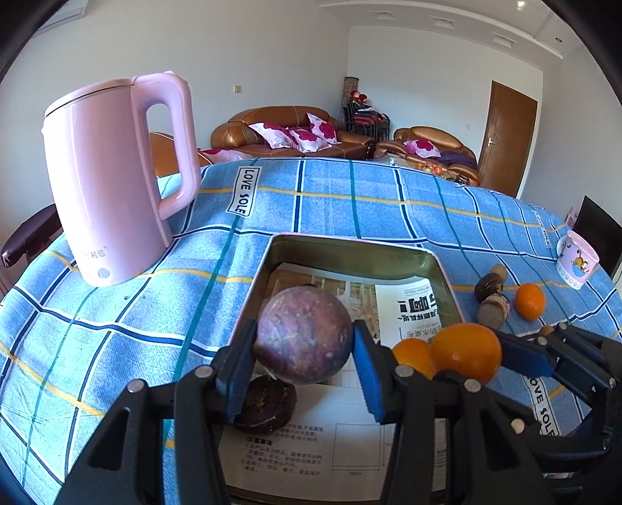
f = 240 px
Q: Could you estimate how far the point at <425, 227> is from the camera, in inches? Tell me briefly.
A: Along the camera's viewing axis, the point at <425, 227> is 12.1 inches out.
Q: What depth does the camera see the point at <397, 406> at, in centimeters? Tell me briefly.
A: In this image, the depth of the point at <397, 406> is roughly 6.3 centimeters.
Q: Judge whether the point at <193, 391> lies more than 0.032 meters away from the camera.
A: yes
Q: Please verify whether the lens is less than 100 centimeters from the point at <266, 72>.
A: no
